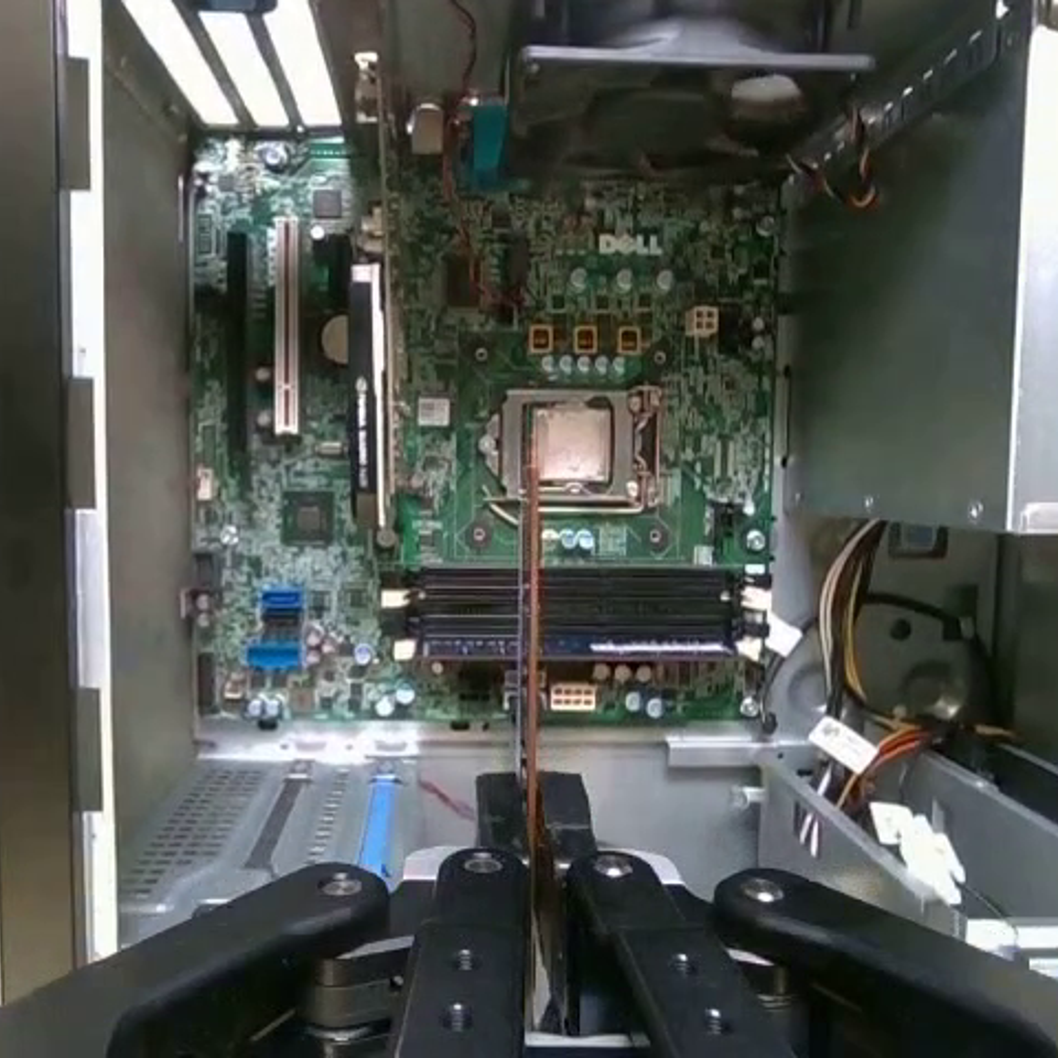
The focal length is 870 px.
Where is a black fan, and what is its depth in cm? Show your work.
Position in the image: (704, 89)
Edges: (512, 89), (845, 89)
Apparent size = 845 - 512 = 333 px
True size ≈ 9.0 cm
Depth = focal length * true size / apparent size = 870 * 9.0 / 333 = 23.5 cm
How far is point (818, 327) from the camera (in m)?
0.350
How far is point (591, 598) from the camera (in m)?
0.366
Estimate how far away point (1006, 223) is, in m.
0.231
